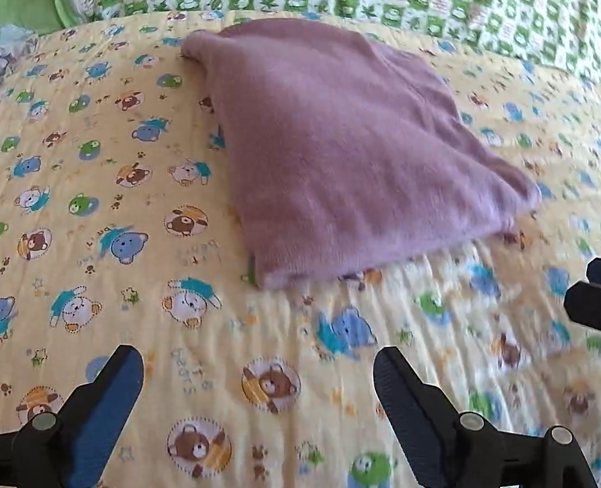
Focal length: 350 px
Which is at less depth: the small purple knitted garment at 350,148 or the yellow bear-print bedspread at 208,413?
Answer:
yellow bear-print bedspread
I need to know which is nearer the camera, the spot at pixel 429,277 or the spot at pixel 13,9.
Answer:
spot at pixel 429,277
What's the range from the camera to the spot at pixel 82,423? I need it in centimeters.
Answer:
6.2
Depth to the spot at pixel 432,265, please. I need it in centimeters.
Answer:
26.2
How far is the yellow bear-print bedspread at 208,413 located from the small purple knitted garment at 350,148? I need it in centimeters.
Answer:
19.2
